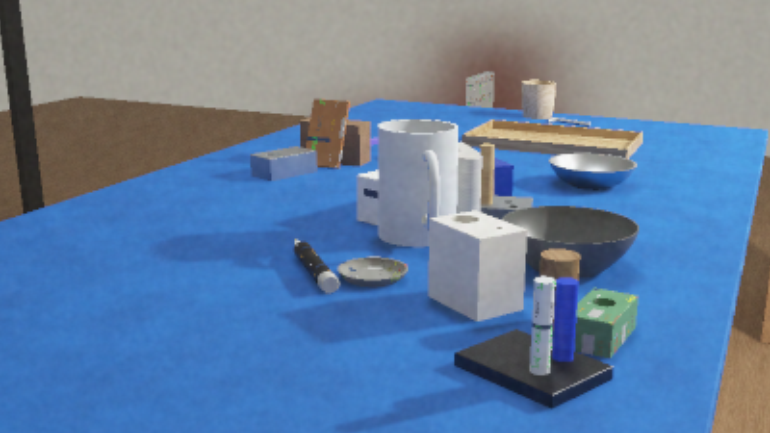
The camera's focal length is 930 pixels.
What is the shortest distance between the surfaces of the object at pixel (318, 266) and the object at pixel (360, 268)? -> 0.6 cm
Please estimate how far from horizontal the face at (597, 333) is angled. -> 90 deg
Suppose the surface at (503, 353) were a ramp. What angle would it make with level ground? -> 0 deg
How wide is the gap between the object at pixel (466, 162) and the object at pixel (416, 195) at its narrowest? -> 1.9 cm
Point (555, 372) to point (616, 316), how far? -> 8.0 cm
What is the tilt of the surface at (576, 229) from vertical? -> 36 deg
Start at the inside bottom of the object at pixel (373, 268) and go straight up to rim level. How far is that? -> 0.7 cm
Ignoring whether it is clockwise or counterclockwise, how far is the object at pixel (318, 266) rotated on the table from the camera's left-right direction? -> 72 deg
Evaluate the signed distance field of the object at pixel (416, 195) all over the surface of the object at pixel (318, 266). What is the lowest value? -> 8.3 cm
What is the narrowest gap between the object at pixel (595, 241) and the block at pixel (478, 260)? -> 4.3 cm
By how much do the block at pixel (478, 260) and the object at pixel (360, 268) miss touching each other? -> 3.4 cm
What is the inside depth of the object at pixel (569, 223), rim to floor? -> 3.7 cm
